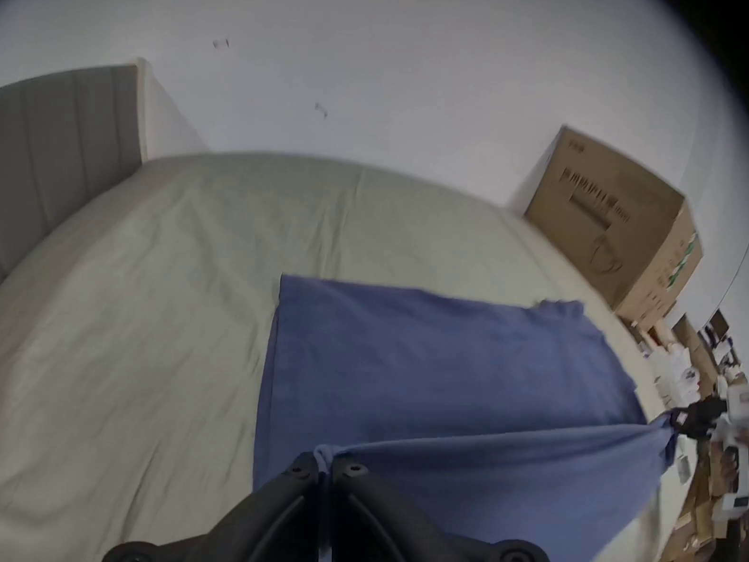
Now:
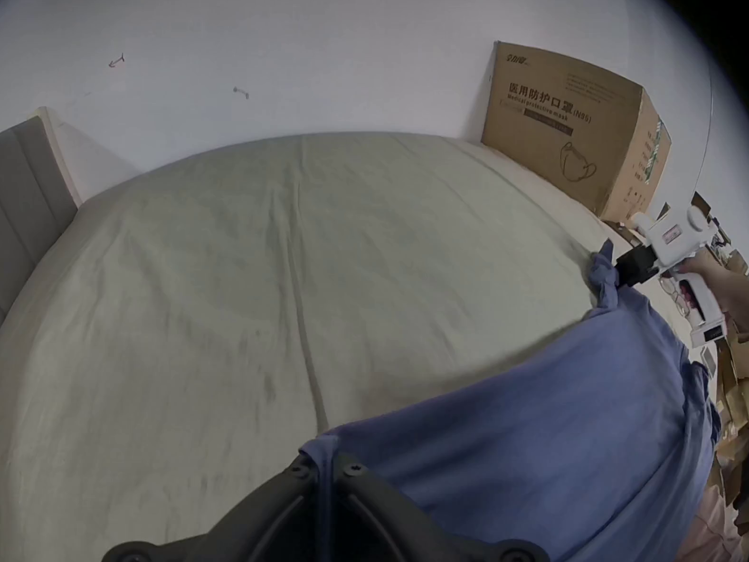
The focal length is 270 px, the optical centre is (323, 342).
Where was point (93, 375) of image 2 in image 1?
[129, 307]
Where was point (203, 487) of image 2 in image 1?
[203, 421]
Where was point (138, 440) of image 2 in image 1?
[157, 370]
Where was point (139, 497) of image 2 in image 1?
[142, 416]
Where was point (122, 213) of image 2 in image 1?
[185, 182]
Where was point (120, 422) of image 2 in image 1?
[144, 351]
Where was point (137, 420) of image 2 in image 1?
[161, 354]
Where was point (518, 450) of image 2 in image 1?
[471, 471]
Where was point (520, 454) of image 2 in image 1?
[472, 476]
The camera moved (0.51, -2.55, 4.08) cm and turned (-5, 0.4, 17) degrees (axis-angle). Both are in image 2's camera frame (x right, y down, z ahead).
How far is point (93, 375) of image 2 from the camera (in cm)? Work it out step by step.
In image 1: (129, 307)
Lens distortion: too large to triangulate
Depth by eye ≈ 19.0 cm
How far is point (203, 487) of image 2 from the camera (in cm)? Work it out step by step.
In image 1: (203, 421)
Lens distortion: too large to triangulate
Depth by eye ≈ 14.3 cm
